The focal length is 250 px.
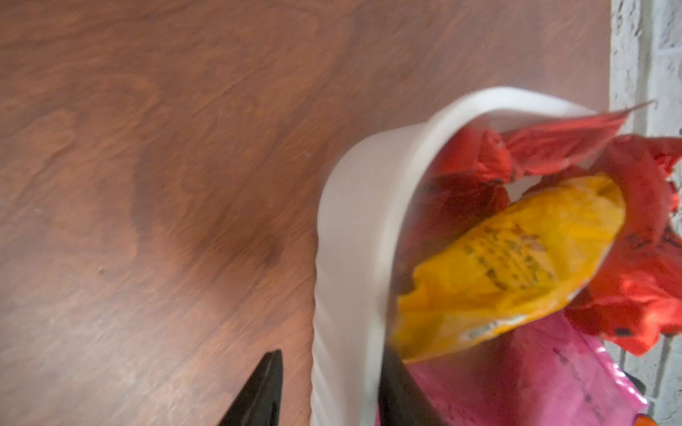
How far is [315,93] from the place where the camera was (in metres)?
0.116

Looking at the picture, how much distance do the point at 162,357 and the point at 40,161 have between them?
0.271 ft

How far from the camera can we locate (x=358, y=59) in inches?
4.84

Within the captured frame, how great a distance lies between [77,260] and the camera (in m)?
0.087

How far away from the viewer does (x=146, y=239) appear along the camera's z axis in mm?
96

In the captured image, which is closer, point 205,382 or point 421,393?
point 421,393

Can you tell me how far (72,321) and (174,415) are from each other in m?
0.061

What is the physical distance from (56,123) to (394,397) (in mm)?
128

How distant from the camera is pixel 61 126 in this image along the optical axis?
0.078 metres

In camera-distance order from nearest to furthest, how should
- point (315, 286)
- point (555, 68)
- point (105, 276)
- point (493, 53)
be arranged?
point (105, 276)
point (315, 286)
point (493, 53)
point (555, 68)

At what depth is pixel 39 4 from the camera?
70 millimetres

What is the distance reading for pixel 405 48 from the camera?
0.135 metres

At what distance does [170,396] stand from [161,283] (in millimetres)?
53

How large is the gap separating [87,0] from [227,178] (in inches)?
2.53

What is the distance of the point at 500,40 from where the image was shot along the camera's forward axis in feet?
0.562

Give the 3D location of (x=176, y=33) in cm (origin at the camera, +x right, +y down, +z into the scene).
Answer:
(-5.8, -5.9, 8.7)

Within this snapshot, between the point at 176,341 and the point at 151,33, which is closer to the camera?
the point at 151,33

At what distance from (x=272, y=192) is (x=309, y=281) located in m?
0.050

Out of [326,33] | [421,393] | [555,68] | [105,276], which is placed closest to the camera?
[421,393]

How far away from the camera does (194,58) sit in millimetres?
91

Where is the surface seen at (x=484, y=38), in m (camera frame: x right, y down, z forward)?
(0.091, -0.104, 0.163)

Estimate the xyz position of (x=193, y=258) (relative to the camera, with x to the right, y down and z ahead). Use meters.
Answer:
(-0.062, 0.018, 0.106)

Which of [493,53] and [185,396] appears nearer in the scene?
[185,396]
